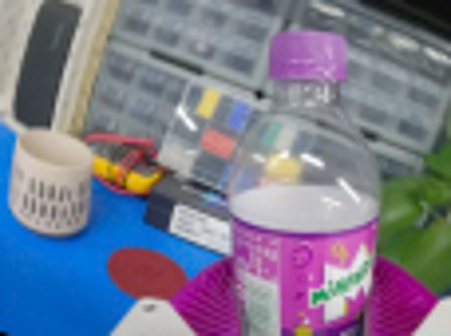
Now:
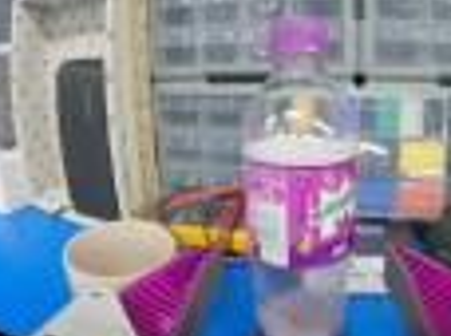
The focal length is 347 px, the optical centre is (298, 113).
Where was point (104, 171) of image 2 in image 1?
[49, 94]
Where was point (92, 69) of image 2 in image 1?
[71, 13]
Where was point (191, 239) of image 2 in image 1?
[99, 168]
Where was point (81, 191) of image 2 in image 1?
[24, 103]
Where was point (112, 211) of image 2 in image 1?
[45, 127]
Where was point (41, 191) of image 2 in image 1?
out of view
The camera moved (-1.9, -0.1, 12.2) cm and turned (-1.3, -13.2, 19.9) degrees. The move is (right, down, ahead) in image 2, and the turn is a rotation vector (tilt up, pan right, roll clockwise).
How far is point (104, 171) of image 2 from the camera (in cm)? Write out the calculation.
Match in image 1: (49, 94)
Lens distortion: too large to triangulate
Depth ≈ 38.9 cm
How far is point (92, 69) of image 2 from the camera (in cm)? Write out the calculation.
Match in image 1: (71, 13)
Lens distortion: too large to triangulate
Depth ≈ 36.2 cm
